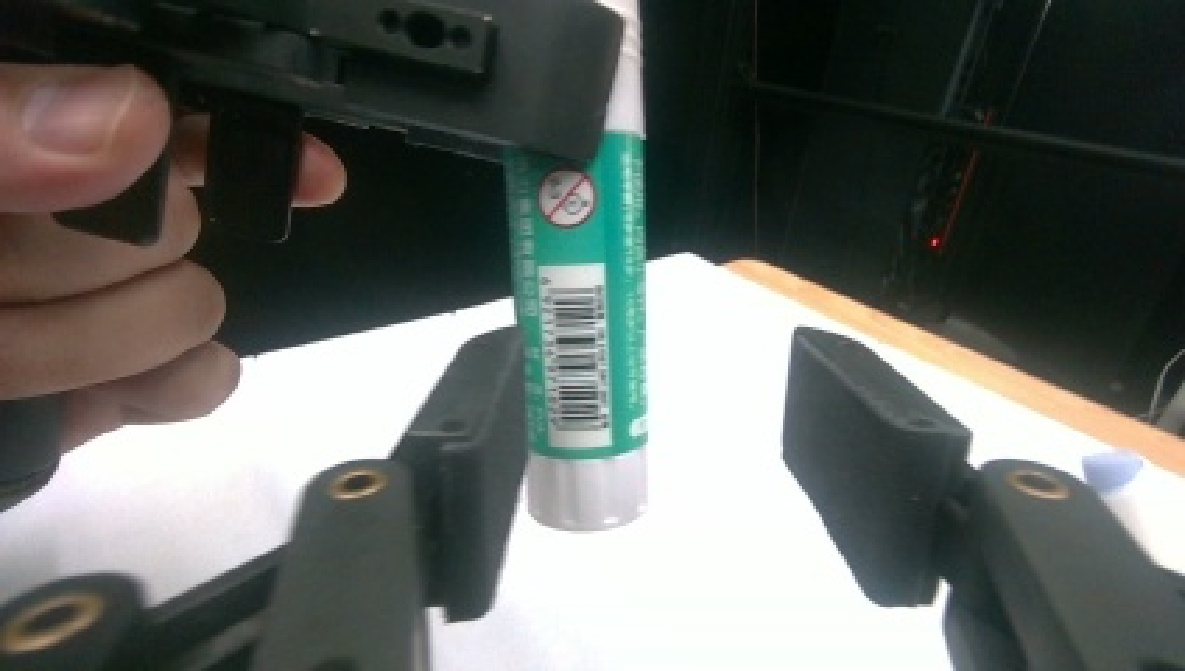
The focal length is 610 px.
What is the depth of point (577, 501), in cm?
9.1
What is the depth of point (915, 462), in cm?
8.3
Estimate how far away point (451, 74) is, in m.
0.075
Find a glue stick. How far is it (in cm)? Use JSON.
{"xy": [574, 202], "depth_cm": 8.4}
